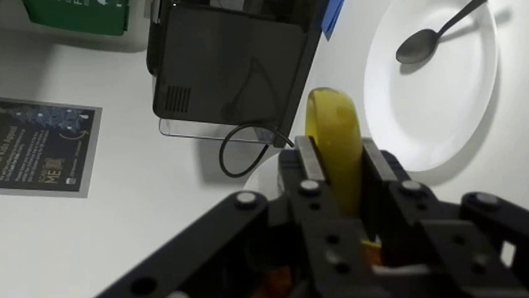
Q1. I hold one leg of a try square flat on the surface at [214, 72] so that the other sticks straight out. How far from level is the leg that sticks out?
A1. 2 degrees

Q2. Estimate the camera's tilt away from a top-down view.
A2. 71 degrees

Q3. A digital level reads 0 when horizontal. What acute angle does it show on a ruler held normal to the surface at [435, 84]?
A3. 89 degrees

